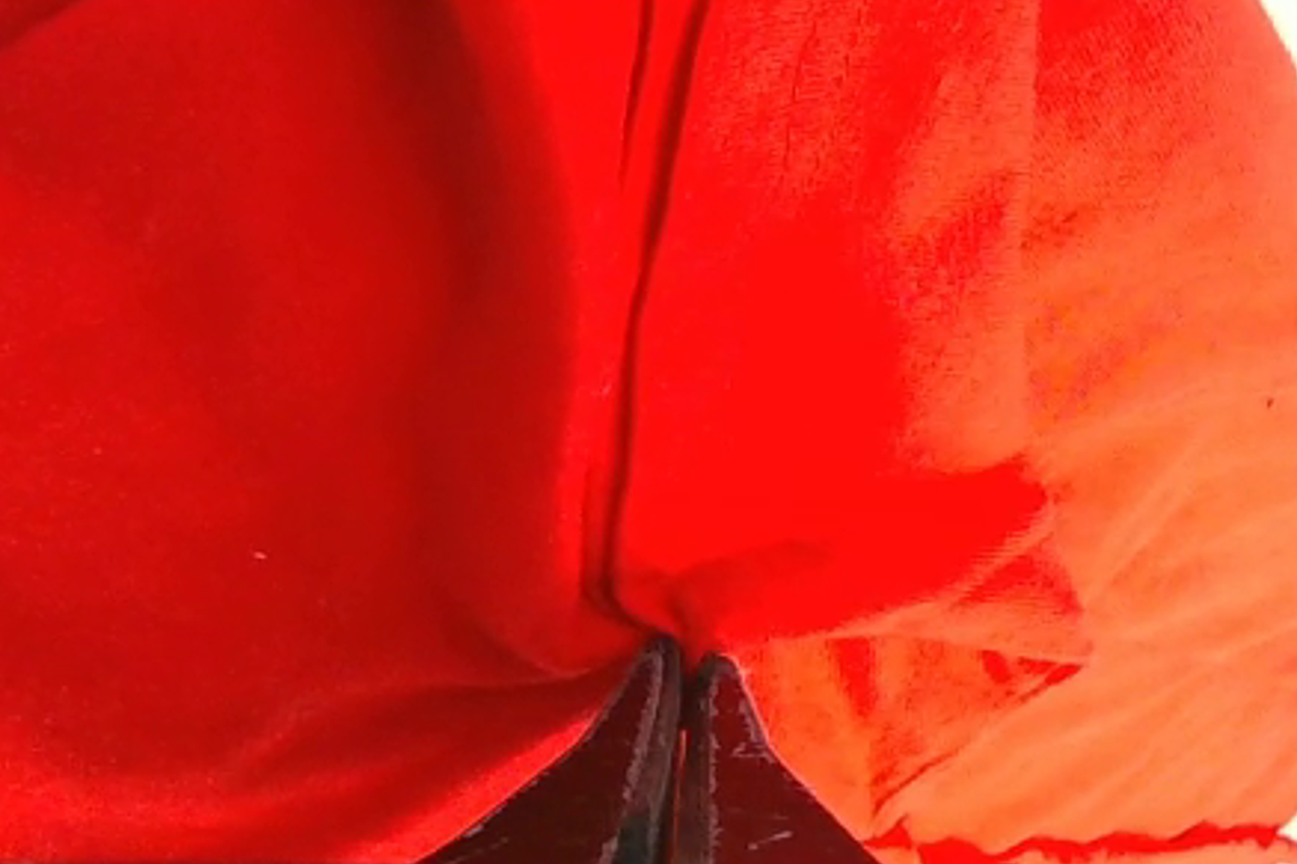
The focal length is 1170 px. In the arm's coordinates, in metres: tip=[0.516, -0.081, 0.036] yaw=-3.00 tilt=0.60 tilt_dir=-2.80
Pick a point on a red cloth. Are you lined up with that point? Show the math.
Red cloth: at (393, 265)
Going straight down, the gripper lands at: (629, 594)
Offset right in the picture ~ -0.021 m
Offset up in the picture ~ 0.058 m
Picture right, in the arm's axes = (cos(yaw), sin(yaw)) = (cos(-3.00), sin(-3.00)) = (-0.990, -0.141)
Picture up, in the arm's axes = (-sin(yaw), cos(yaw)) = (0.141, -0.990)
Move = offset right * picture right + offset up * picture up = -0.021 * (-0.990, -0.141) + 0.058 * (0.141, -0.990) = (0.029, -0.054) m
Target = tip + move = (0.516, -0.081) + (0.029, -0.054) = (0.545, -0.135) m
Length of the move = sqrt(0.029**2 + (-0.054)**2) = 0.061 m
Lined up (within 0.02 m)? 0.061 >= 0.02, so no
